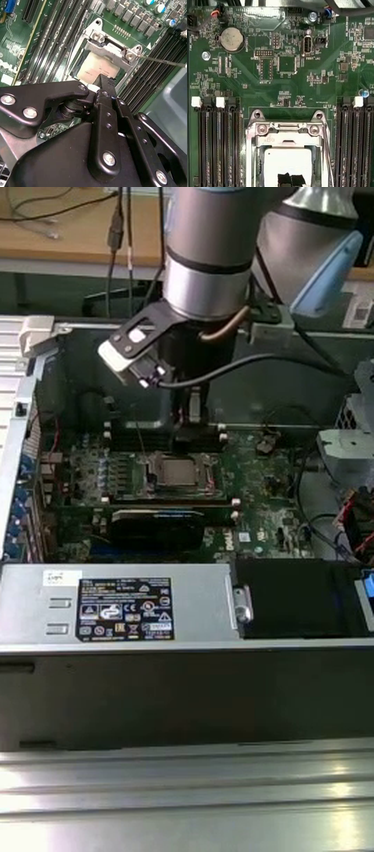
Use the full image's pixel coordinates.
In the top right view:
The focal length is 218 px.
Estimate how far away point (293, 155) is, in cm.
19.1
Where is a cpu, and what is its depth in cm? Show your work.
Pixel: (288, 163)
Endpoints: (263, 169), (312, 169)
Apparent span = 312 - 263 = 49 px
Actual span ≈ 4.3 cm
Distance from the camera = focal length × actual span / apparent span = 218 × 4.3 / 49 = 19.1 cm
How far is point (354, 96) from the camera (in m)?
0.197
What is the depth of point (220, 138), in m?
0.197
